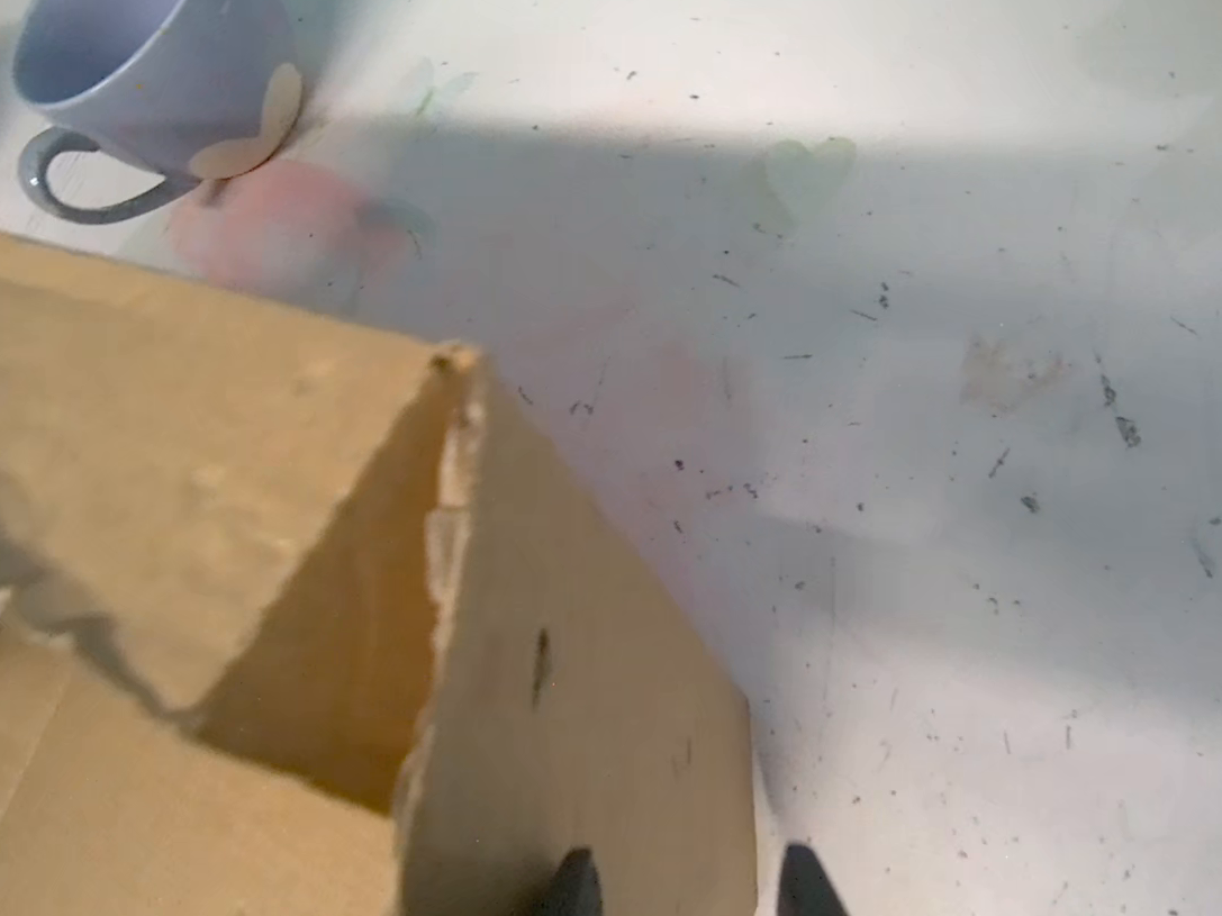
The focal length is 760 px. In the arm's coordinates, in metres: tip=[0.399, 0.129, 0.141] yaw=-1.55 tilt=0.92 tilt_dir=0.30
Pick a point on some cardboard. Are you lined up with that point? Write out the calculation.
Cardboard: at (316, 896)
Spot straight below the gripper: (831, 841)
Error right in the image ≈ -0.154 m
Error up in the image ≈ -0.015 m
Image right, in the arm's axes = (cos(yaw), sin(yaw)) = (cos(-1.55), sin(-1.55)) = (0.021, -1.000)
Image up, in the arm's axes = (-sin(yaw), cos(yaw)) = (1.000, 0.021)
Move = error right × image right + error up × image up = -0.154 × (0.021, -1.000) + (-0.015) × (1.000, 0.021) = (-0.018, 0.154) m
Goal = tip + move = (0.399, 0.129) + (-0.018, 0.154) = (0.381, 0.283) m
Distance to move = √((-0.018)² + 0.154²) = 0.155 m
Lined up (within 0.02 m)? 0.155 ≥ 0.02, so no
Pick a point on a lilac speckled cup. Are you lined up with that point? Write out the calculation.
Lilac speckled cup: at (152, 53)
Spot straight below the gripper: (831, 841)
Error right in the image ≈ -0.241 m
Error up in the image ≈ 0.274 m
Image right, in the arm's axes = (cos(yaw), sin(yaw)) = (cos(-1.55), sin(-1.55)) = (0.021, -1.000)
Image up, in the arm's axes = (-sin(yaw), cos(yaw)) = (1.000, 0.021)
Move = error right × image right + error up × image up = -0.241 × (0.021, -1.000) + 0.274 × (1.000, 0.021) = (0.269, 0.247) m
Goal = tip + move = (0.399, 0.129) + (0.269, 0.247) = (0.668, 0.376) m
Distance to move = √(0.269² + 0.247²) = 0.365 m
Lined up (within 0.02 m)? 0.365 ≥ 0.02, so no
